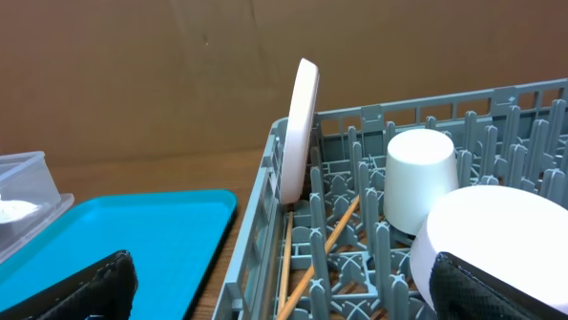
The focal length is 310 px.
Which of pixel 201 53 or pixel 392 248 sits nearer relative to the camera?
pixel 392 248

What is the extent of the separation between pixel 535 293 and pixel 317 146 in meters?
0.33

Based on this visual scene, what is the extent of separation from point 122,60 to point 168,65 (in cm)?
9.9

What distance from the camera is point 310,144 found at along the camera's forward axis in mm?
429

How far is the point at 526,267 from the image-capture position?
18.1cm

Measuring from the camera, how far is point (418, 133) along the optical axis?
11.73 inches

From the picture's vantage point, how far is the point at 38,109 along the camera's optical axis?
717mm

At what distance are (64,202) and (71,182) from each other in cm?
13.1

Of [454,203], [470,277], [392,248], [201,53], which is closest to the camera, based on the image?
[470,277]

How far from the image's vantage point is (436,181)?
26.8cm

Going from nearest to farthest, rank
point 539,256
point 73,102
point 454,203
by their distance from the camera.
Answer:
point 539,256
point 454,203
point 73,102

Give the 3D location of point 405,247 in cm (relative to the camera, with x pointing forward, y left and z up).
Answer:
(31.4, -12.3, -8.9)

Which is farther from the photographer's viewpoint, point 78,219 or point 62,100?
point 62,100

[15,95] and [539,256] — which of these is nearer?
[539,256]

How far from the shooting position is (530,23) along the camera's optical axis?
47.4 centimetres

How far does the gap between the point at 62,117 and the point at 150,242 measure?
0.49 m

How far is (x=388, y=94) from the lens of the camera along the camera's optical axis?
1.838 feet

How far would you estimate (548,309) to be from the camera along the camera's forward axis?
0.06 metres

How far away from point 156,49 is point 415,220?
0.55 meters

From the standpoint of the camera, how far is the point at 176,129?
0.67 meters

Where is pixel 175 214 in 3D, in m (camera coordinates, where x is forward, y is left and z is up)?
(0.477, 0.167, -0.084)

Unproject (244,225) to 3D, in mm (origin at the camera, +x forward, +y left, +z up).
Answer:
(255, 32, -54)

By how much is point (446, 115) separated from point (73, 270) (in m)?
0.58
